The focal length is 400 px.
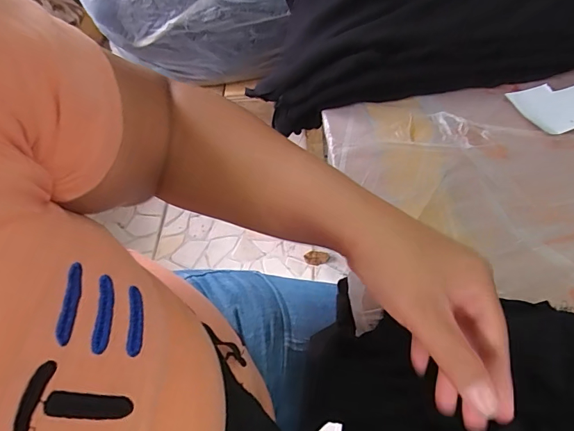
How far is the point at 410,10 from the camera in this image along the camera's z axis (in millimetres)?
476

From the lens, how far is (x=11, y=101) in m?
0.161

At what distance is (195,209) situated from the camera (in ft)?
1.080

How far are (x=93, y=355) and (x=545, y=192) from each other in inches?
15.54

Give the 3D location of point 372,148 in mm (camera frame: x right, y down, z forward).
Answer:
(94, -73, 429)

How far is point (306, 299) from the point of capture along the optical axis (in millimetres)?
495

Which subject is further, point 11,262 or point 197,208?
point 197,208

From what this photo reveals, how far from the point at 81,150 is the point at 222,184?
10.4 cm

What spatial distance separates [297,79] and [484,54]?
0.226 meters

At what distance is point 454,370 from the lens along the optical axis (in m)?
0.200

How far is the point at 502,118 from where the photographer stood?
42.8cm

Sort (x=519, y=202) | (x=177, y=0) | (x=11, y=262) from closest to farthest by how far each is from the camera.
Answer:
(x=11, y=262), (x=519, y=202), (x=177, y=0)

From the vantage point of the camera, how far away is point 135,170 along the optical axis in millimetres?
262

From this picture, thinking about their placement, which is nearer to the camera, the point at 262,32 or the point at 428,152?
the point at 428,152

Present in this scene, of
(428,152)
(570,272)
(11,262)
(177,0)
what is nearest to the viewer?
(11,262)

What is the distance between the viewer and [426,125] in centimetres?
42.7

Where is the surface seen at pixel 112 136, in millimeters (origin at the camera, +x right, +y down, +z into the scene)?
(-88, -41, 218)

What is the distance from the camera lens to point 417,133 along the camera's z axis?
16.73 inches

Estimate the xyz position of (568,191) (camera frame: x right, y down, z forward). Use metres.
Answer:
(0.283, -0.023, 0.372)

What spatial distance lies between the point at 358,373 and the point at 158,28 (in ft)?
2.097

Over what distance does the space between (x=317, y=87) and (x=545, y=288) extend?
12.36 inches

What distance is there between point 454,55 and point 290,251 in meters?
0.738

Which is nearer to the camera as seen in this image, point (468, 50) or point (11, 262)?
point (11, 262)
